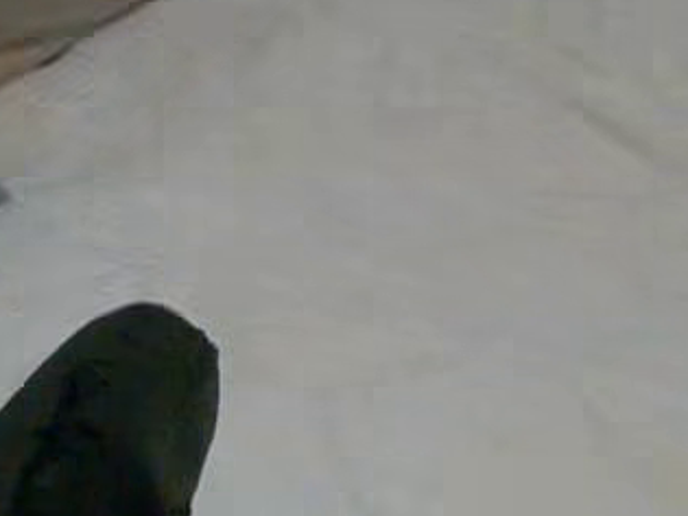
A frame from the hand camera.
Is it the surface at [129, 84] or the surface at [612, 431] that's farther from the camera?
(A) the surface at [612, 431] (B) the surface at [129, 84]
B
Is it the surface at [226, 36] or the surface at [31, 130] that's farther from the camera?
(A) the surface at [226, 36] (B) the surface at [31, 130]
A
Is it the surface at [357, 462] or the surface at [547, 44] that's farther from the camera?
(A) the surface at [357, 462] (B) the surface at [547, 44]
B
